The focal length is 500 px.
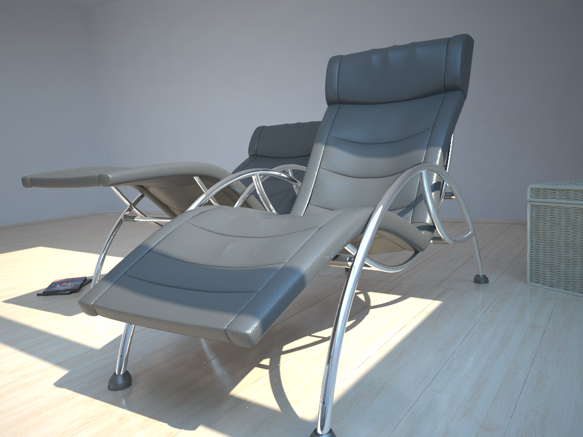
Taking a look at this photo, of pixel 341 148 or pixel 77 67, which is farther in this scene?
pixel 77 67

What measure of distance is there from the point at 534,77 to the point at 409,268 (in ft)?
7.82

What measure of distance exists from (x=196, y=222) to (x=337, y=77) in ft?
4.40

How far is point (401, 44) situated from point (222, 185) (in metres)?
3.51

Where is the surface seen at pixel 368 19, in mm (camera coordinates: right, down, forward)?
(769, -1982, 5030)

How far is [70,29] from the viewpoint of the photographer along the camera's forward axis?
22.9 feet

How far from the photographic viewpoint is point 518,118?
14.5ft

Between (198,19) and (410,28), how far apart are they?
2742 mm

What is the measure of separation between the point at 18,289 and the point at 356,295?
205cm

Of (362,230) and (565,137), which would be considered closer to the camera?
(362,230)

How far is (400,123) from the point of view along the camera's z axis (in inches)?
95.4

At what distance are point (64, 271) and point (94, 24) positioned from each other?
504 centimetres

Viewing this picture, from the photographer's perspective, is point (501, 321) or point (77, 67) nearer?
point (501, 321)

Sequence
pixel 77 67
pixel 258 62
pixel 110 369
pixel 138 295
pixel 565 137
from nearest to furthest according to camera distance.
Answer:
pixel 138 295 < pixel 110 369 < pixel 565 137 < pixel 258 62 < pixel 77 67

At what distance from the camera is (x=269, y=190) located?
3.26 meters

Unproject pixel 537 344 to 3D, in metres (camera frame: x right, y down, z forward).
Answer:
(0.88, 0.45, 1.81)

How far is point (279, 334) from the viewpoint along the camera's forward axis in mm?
2051

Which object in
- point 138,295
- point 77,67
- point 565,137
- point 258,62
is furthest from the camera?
point 77,67

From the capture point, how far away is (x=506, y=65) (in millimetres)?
4410

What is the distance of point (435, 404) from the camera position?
1428 millimetres

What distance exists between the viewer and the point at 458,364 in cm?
168

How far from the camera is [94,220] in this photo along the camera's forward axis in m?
6.68

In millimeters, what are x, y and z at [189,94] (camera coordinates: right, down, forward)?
(-1296, -1579, 6438)
